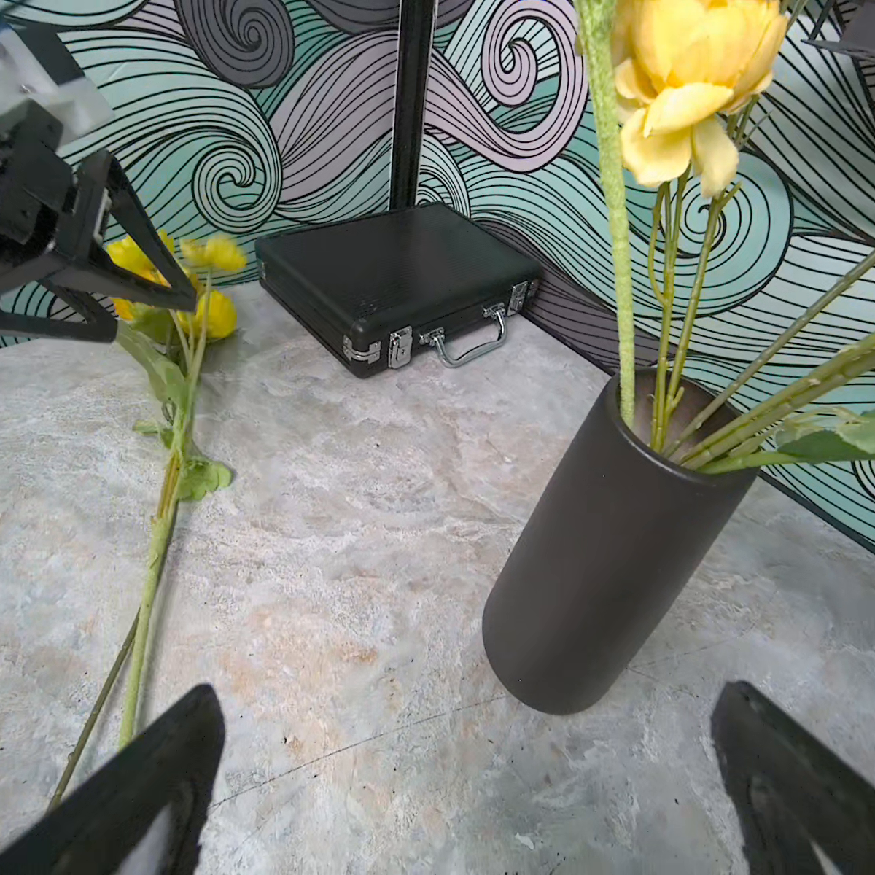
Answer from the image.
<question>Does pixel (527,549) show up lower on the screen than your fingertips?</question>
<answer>no</answer>
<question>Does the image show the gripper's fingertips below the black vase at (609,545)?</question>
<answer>yes</answer>
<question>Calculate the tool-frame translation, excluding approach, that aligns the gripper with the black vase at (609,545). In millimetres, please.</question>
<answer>70 millimeters right, 62 millimeters down</answer>
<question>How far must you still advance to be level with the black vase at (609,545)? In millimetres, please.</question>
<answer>around 127 millimeters</answer>
